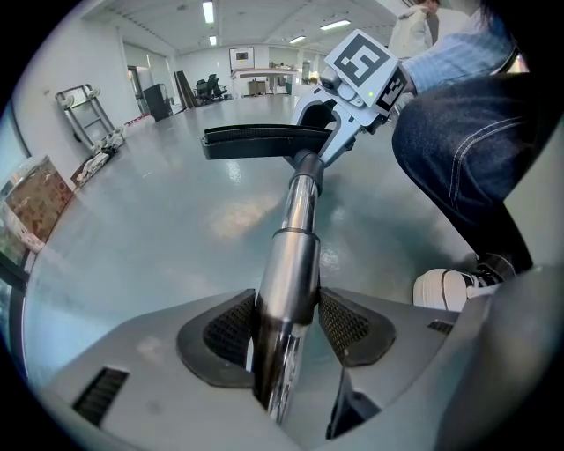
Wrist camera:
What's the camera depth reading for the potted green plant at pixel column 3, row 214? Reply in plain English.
I can't find the potted green plant in this picture.

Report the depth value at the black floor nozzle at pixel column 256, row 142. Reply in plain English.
Roughly 13.2 centimeters from the viewpoint.

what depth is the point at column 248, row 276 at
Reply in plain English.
About 14.4 centimeters from the camera.

